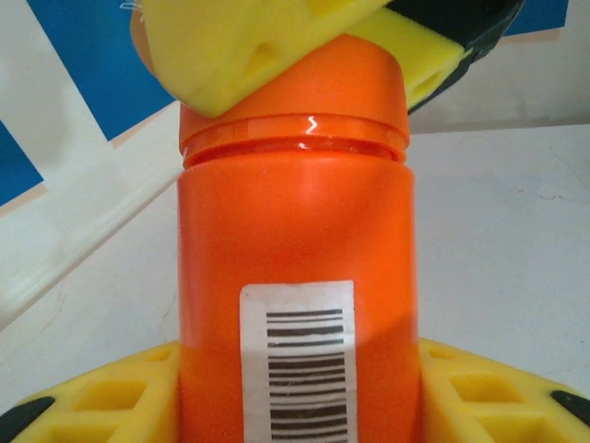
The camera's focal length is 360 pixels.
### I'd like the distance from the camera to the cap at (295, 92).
60 mm.

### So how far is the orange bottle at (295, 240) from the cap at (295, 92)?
25 mm.

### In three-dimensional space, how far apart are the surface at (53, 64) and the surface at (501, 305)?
655 mm.

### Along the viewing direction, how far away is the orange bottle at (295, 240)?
59 mm.

